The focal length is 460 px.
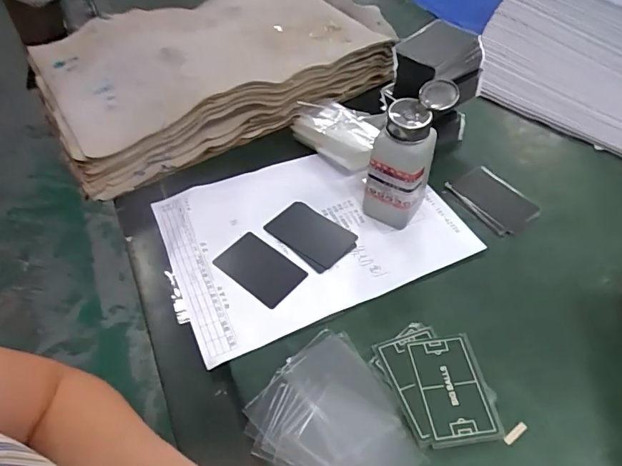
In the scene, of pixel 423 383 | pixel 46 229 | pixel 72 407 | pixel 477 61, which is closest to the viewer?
pixel 72 407

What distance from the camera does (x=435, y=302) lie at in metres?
0.431

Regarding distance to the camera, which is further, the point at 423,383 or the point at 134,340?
the point at 134,340

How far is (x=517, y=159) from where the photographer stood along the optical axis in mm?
556

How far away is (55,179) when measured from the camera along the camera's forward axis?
1641 mm

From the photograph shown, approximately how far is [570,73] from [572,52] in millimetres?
45

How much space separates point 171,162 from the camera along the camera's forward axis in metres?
0.537

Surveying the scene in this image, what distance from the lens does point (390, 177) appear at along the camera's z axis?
44.6cm

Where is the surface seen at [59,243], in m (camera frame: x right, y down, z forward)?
(-0.797, 0.033, 1.460)

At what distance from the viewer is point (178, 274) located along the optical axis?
1.485 feet

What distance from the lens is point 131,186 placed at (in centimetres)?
52.4

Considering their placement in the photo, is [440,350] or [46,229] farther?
[46,229]

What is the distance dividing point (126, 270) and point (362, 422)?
1.232 m

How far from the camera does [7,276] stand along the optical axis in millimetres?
1359

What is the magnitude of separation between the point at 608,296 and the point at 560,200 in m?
0.123

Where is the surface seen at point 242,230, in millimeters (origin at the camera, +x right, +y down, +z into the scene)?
(-73, -3, 490)

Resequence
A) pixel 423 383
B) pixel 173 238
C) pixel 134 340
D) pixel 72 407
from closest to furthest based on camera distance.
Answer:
pixel 72 407 → pixel 423 383 → pixel 173 238 → pixel 134 340

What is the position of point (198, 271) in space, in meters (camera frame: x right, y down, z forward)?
(-0.112, 0.038, 0.457)

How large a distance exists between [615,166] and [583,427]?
1.142ft

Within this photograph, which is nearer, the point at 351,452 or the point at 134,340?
the point at 351,452

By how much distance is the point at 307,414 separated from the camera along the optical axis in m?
0.364

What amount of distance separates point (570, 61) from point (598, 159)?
6.03 inches

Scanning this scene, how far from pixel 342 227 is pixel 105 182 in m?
0.263
